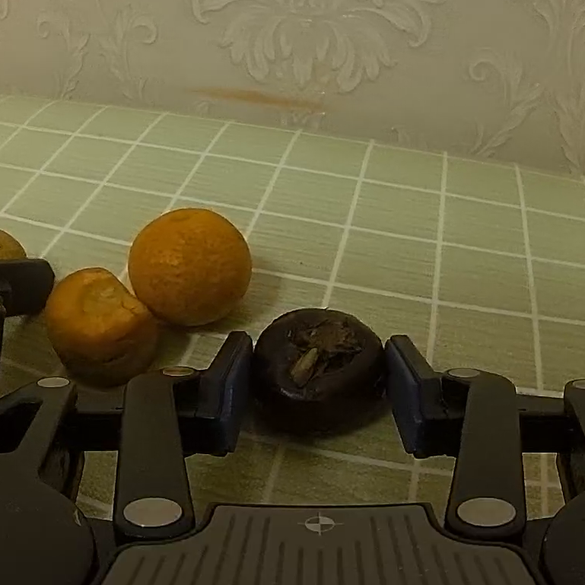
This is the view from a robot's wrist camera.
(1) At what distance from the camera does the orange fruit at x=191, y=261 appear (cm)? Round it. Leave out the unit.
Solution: 17
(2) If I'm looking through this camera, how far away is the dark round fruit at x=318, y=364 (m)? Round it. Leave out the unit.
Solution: 0.13
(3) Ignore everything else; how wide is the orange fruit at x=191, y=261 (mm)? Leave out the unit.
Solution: 39
